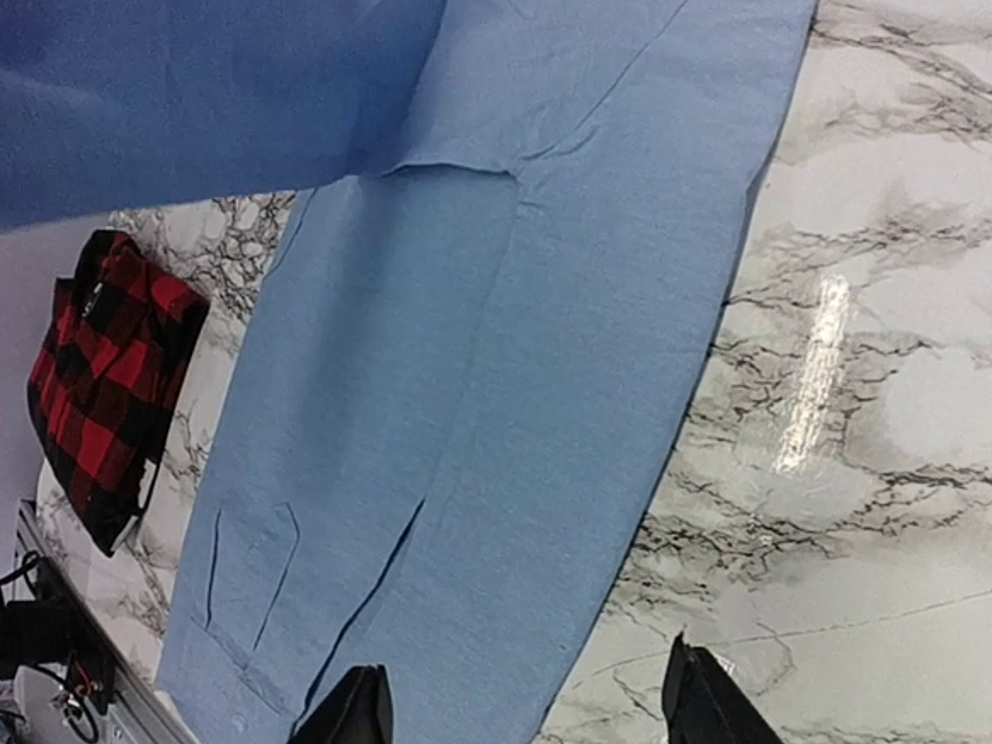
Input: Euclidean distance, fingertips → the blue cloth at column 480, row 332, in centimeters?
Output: 18.5 cm
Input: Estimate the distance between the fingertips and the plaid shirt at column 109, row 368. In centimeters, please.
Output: 42.7 cm
